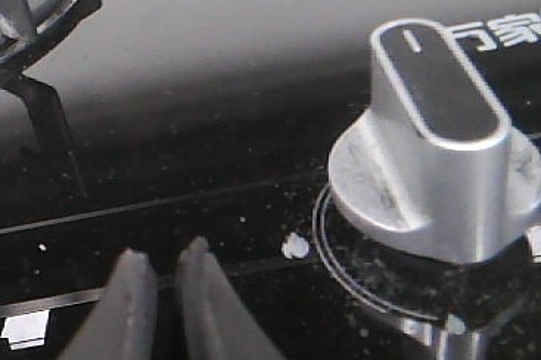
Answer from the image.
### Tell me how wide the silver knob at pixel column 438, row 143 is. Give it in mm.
41

